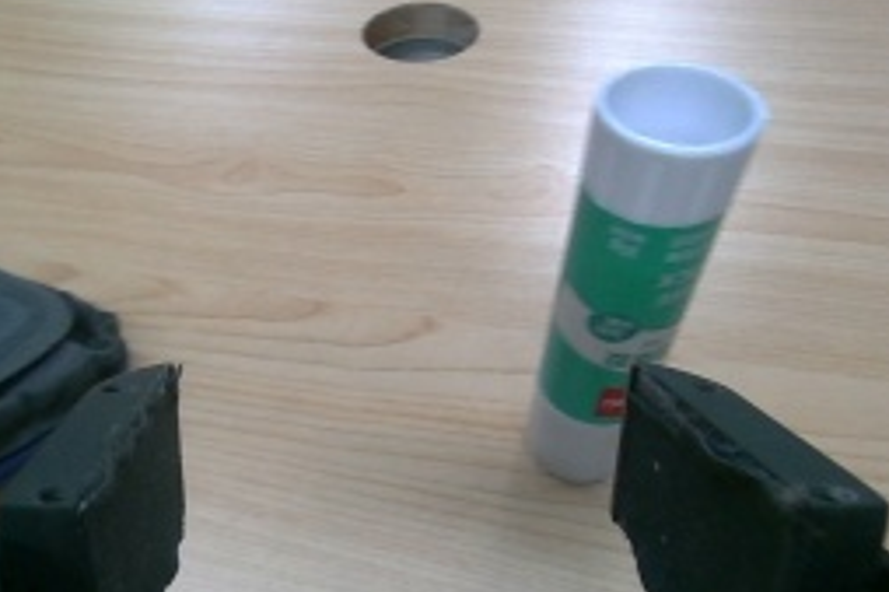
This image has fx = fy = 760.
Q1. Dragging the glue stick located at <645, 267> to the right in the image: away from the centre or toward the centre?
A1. away from the centre

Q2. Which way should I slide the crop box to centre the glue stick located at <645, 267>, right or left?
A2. right

